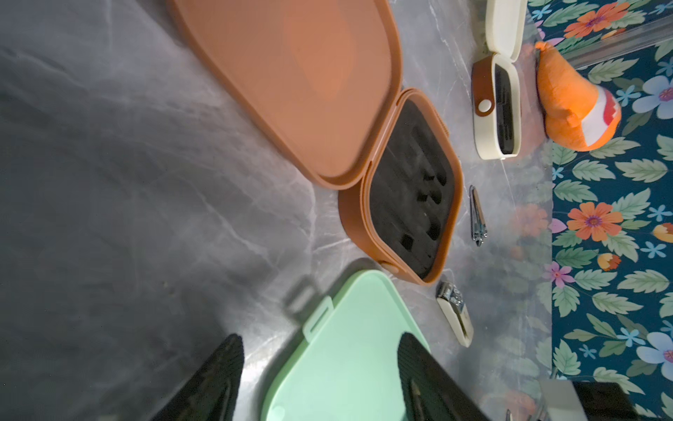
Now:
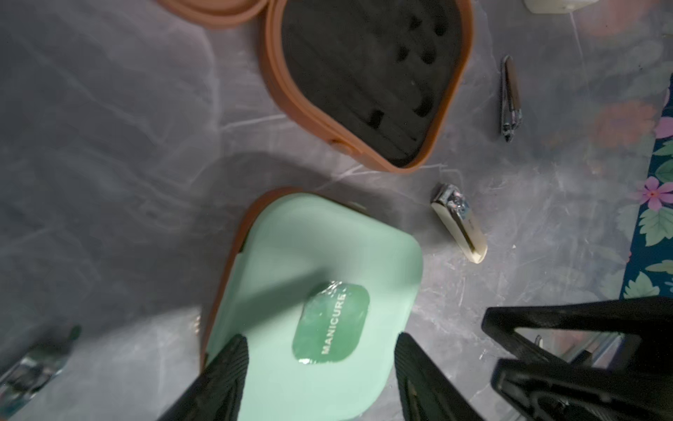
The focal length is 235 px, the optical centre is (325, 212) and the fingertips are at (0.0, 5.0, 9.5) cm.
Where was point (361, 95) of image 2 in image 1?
[400, 226]
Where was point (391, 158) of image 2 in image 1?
[418, 273]
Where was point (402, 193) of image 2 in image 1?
[420, 292]
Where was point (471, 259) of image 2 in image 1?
[463, 343]
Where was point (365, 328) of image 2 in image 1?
out of view
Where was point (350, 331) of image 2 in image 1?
out of view
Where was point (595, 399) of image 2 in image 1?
out of view
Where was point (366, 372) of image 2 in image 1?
out of view
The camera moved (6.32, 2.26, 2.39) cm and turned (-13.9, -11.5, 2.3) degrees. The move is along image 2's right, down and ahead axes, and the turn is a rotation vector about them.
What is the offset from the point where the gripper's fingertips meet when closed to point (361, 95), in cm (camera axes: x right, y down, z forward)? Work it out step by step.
Match in image 1: (400, 226)
Lens distortion: small
With the camera's turn undone = (400, 226) rotated by (13.9, 11.5, -2.3) degrees = (458, 162)
Parallax in x = 458 - 361 = 97 px
Pixels from centre = 458 - 325 = 133 px
Depth = (focal length * move right - pixels from centre * move ahead) / parallax = (235 * 6.32 - 133 * 2.39) / 97 = (1485.2 - 317.87) / 97 = 1167.33 / 97 = 12.0 cm
Right of the camera ~ 1.8 cm
Down from the camera ~ -5.6 cm
From the fingertips = (right, down, depth) - fingertips = (1.8, -5.6, 12.0) - (0.0, 5.0, 9.5) = (1.8, -10.6, 2.5) cm
Would the fingertips close on that exact spot? no
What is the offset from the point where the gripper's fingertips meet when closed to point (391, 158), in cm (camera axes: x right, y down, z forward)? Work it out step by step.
Match in image 1: (418, 273)
Lens distortion: small
With the camera's turn undone = (418, 273) rotated by (13.9, 11.5, -2.3) degrees = (475, 213)
Parallax in x = 475 - 391 = 84 px
Pixels from centre = 475 - 325 = 150 px
Depth = (focal length * move right - pixels from centre * move ahead) / parallax = (235 * 6.32 - 150 * 2.39) / 84 = (1485.2 - 358.5) / 84 = 1126.7 / 84 = 13.4 cm
Right of the camera ~ 3.8 cm
Down from the camera ~ -2.9 cm
From the fingertips = (right, down, depth) - fingertips = (3.8, -2.9, 13.4) - (0.0, 5.0, 9.5) = (3.8, -7.9, 3.9) cm
Would the fingertips close on that exact spot? no
